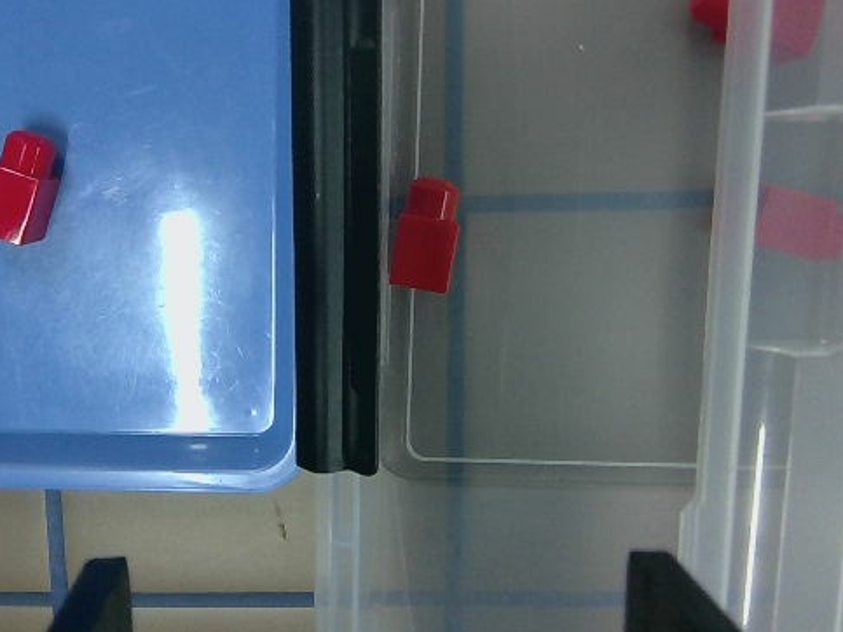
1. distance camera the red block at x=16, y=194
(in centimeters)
42.3cm
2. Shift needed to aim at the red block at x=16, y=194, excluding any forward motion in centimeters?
16.8cm left, 7.2cm up
